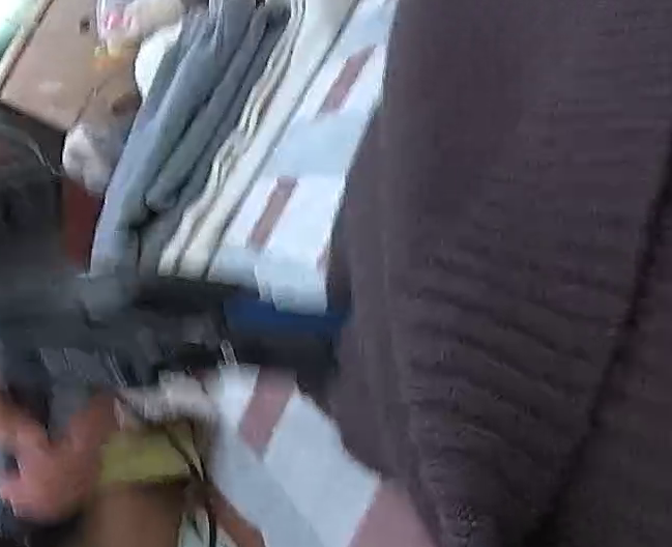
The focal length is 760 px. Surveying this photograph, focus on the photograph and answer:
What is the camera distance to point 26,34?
112.0cm

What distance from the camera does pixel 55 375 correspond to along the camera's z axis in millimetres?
274

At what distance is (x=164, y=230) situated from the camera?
780 mm

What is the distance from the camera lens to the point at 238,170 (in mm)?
751

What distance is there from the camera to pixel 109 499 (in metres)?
0.43

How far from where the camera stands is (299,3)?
755 millimetres

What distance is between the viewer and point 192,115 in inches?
30.12

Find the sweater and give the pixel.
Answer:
(593, 151)

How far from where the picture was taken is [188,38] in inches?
33.01
